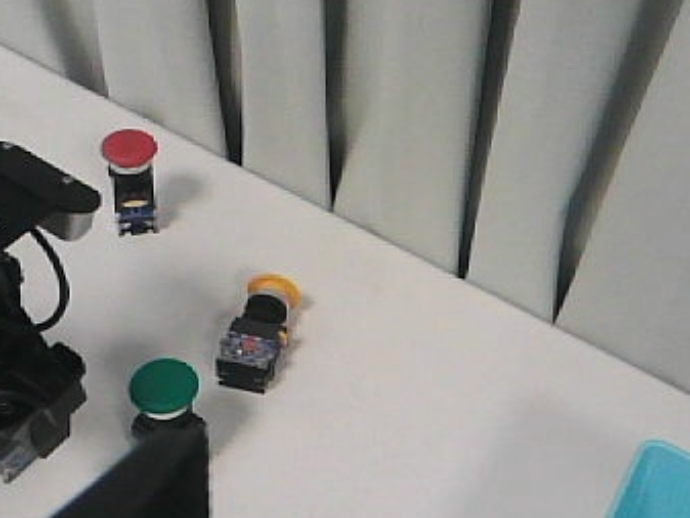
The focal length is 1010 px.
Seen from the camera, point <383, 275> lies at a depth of 31 in.
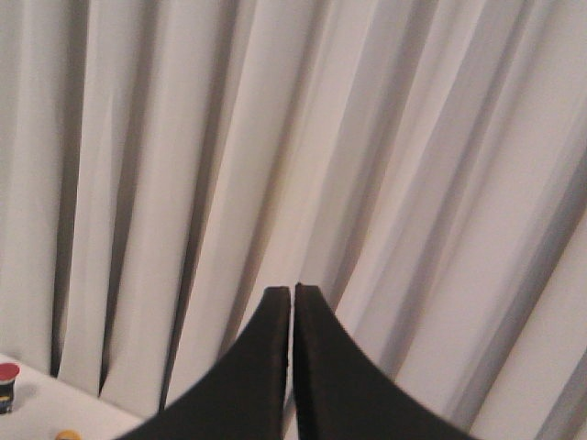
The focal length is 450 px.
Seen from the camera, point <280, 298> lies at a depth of 4 in.
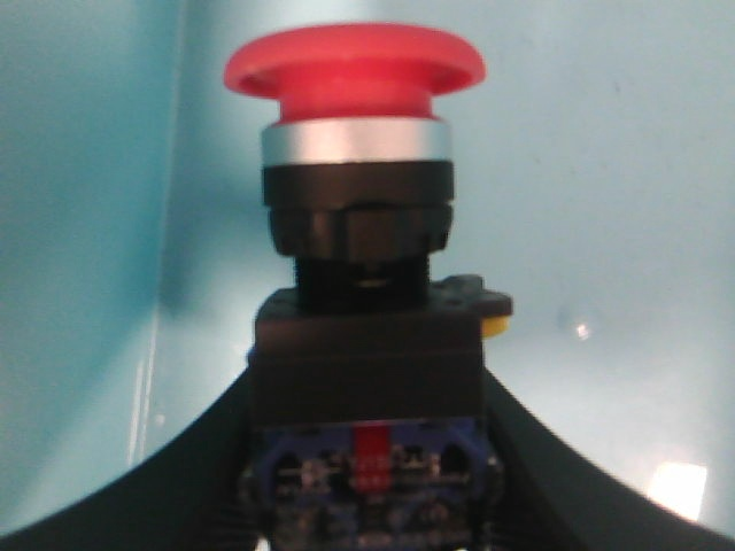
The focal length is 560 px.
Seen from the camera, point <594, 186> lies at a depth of 6 in.
